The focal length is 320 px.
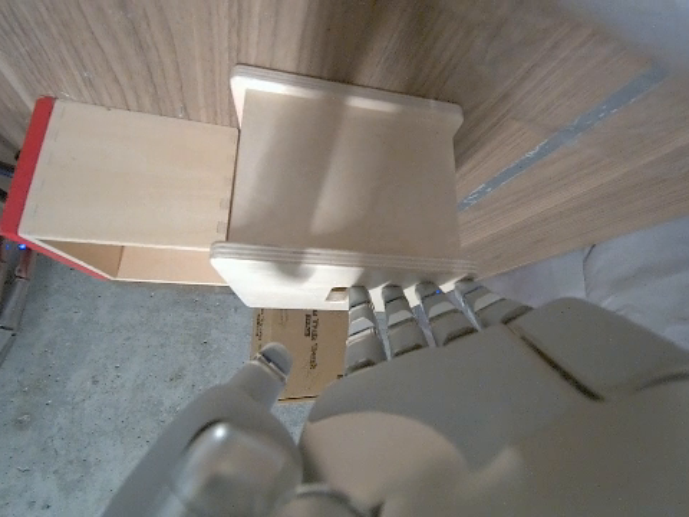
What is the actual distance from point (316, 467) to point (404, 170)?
11.8cm

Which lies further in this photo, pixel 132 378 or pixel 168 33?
pixel 132 378

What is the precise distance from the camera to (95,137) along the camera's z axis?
0.626ft

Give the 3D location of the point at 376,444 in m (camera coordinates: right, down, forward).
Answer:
(0.007, 0.034, 0.062)

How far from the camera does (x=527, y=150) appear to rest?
200 millimetres

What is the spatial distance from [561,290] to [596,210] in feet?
0.787

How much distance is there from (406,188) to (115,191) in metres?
0.156

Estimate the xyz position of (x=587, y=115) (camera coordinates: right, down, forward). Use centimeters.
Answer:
(13.7, -7.3, 17.0)

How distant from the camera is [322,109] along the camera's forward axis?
152mm

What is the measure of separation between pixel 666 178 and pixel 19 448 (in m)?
1.201

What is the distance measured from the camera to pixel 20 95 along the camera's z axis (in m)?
0.194

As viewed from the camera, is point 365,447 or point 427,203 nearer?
point 365,447

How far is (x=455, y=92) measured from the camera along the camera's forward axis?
0.165 meters

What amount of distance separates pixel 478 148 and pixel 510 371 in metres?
0.174

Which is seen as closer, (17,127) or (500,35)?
(500,35)

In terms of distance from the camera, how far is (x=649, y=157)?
193 mm

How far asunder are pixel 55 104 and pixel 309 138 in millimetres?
156

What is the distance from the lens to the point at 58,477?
757 millimetres

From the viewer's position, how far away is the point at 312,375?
49.8cm

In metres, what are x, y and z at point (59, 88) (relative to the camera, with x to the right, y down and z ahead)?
(-0.152, -0.084, 0.187)

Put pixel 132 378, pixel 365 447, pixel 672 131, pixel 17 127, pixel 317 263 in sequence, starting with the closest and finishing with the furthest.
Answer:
pixel 365 447 → pixel 317 263 → pixel 672 131 → pixel 17 127 → pixel 132 378

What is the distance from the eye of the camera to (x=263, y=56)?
15.6 cm

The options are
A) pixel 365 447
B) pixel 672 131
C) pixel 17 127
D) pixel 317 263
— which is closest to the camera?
pixel 365 447
